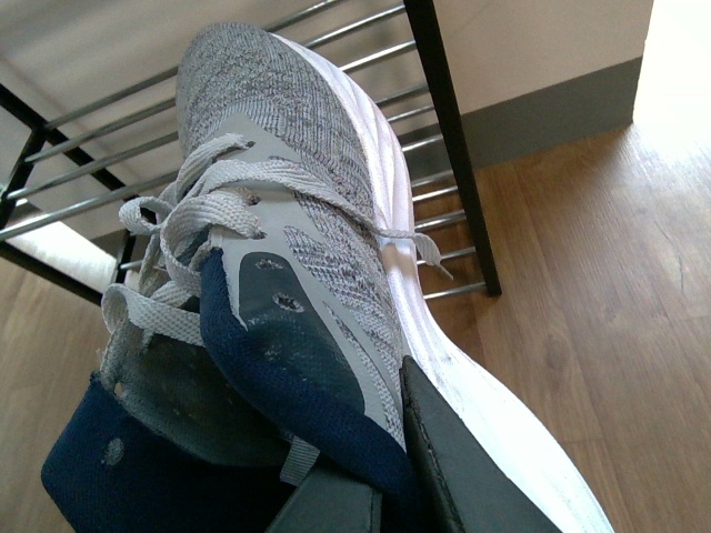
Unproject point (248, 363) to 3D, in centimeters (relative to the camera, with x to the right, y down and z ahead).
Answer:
(-1.6, 1.4, 6.7)

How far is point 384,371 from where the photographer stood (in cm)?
8.3

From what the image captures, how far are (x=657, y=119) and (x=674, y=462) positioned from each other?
485 millimetres

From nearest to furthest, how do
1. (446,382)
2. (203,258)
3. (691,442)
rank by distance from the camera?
1. (203,258)
2. (446,382)
3. (691,442)

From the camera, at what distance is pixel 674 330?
1.727ft

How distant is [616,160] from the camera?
0.648 meters

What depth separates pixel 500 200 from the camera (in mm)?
685

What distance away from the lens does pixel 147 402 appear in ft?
0.347

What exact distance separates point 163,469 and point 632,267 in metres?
0.622

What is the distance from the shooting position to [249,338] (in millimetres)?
68

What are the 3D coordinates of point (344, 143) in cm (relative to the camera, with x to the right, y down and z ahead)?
(-0.4, -4.3, 15.0)

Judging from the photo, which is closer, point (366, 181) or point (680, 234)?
point (366, 181)

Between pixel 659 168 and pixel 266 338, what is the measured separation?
0.722 meters

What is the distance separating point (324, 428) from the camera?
64 mm

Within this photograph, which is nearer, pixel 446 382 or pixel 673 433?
pixel 446 382

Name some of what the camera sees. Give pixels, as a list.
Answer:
- rack (444, 133)

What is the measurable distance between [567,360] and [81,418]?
1.829 feet

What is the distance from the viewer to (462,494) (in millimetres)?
60
